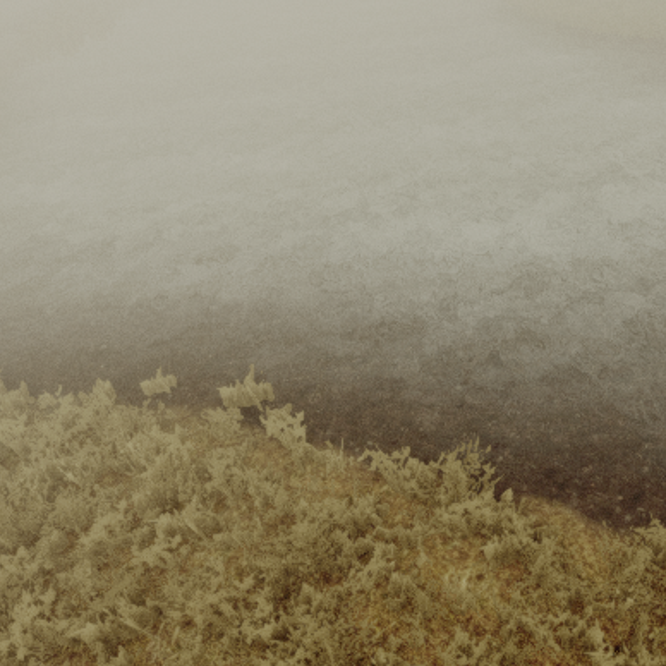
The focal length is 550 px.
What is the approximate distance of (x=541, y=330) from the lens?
23.5 feet

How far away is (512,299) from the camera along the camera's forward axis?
25.5 feet

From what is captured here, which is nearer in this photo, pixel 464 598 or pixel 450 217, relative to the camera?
pixel 464 598

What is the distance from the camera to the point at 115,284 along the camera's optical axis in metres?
9.96

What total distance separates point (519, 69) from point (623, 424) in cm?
1413

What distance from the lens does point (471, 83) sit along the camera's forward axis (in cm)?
1572

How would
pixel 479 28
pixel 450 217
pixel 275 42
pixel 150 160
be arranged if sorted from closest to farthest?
pixel 450 217
pixel 150 160
pixel 479 28
pixel 275 42

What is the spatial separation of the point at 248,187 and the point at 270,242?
2.71m

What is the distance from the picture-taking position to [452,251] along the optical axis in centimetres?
901

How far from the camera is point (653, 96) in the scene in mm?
12695

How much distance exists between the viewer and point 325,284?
8.88 metres

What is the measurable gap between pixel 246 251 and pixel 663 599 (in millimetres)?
8068

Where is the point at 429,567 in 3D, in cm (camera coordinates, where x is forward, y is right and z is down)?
(511, 90, 208)

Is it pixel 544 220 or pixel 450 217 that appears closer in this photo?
pixel 544 220

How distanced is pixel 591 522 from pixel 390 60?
59.4ft

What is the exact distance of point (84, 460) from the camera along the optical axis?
21.2 ft

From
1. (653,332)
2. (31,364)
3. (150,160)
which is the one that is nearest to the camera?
(653,332)

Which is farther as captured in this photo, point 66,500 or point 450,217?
point 450,217

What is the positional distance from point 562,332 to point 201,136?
12.0 m

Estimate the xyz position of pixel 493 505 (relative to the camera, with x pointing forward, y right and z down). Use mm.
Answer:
(5169, 1523, 1586)

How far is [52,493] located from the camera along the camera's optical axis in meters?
6.49

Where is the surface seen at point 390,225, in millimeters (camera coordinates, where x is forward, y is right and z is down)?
(10012, 1101, -2031)
